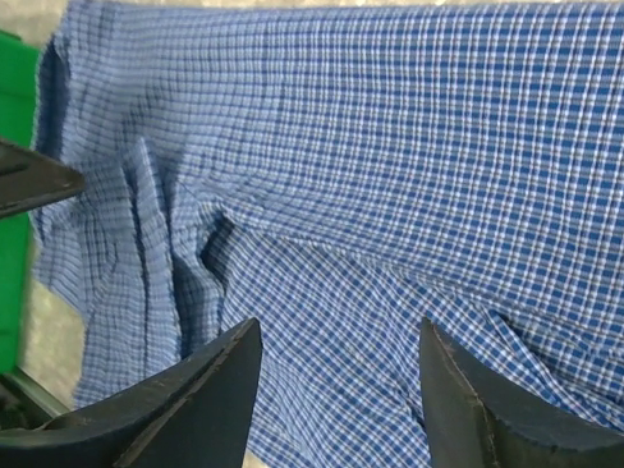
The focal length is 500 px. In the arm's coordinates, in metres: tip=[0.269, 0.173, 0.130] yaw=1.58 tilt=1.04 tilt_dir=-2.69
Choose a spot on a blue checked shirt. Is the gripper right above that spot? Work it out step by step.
Blue checked shirt: at (526, 177)
Where the gripper would land: (481, 314)
Gap right in the picture ≈ 0.021 m
Gap up in the picture ≈ 0.064 m
Picture right, in the arm's axes = (cos(yaw), sin(yaw)) = (cos(1.58), sin(1.58)) = (-0.009, 1.000)
Picture up, in the arm's axes = (-sin(yaw), cos(yaw)) = (-1.000, -0.009)
Move = gap right × picture right + gap up × picture up = 0.021 × (-0.009, 1.000) + 0.064 × (-1.000, -0.009) = (-0.064, 0.020) m
Target = tip + move = (0.269, 0.173) + (-0.064, 0.020) = (0.205, 0.193) m
Distance to move = √((-0.064)² + 0.020²) = 0.067 m
Lined up (within 0.02 m)? 0.067 ≥ 0.02, so no
